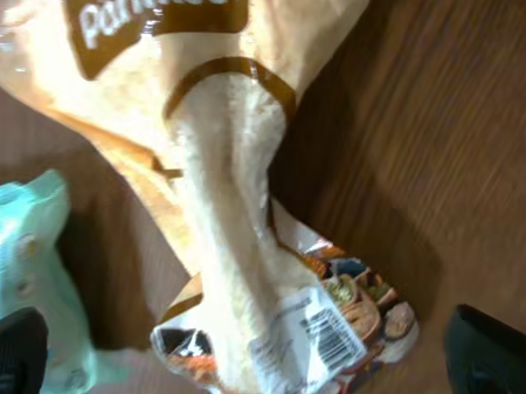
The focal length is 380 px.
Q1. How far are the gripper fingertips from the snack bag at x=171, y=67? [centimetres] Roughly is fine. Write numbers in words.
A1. Eight centimetres

